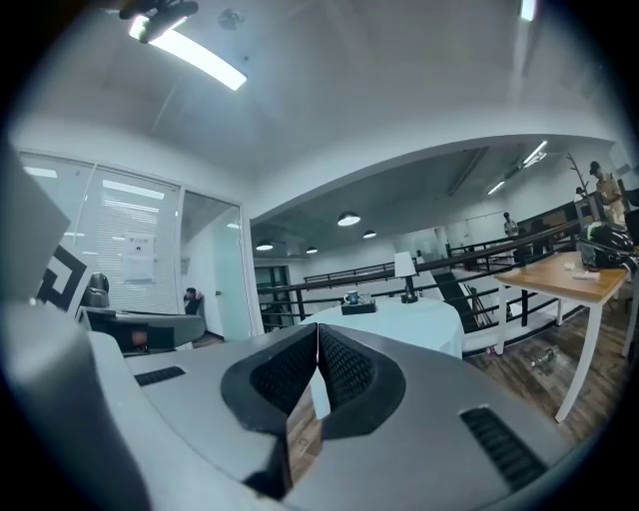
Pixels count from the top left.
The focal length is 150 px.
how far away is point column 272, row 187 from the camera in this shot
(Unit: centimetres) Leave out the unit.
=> 221.6
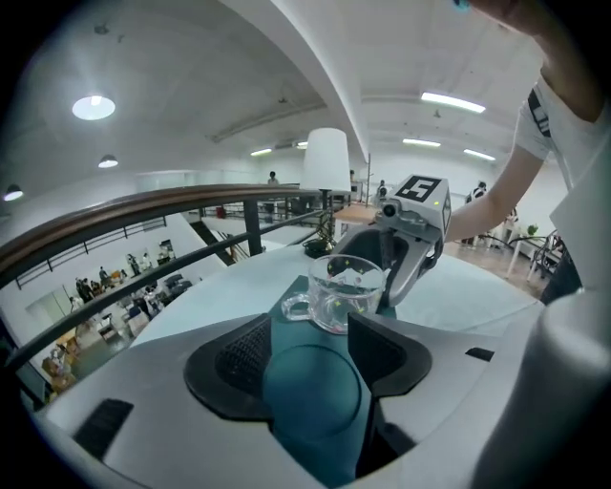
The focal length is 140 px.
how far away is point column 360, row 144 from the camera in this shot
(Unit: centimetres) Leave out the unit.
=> 279.2
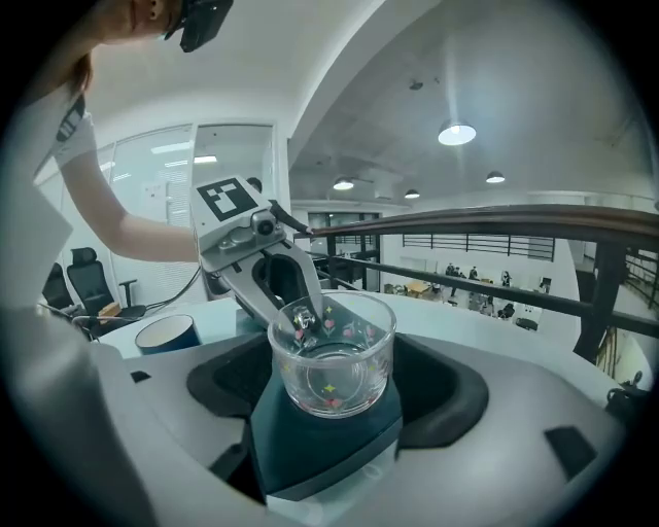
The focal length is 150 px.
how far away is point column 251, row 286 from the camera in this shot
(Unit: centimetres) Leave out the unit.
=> 13.8
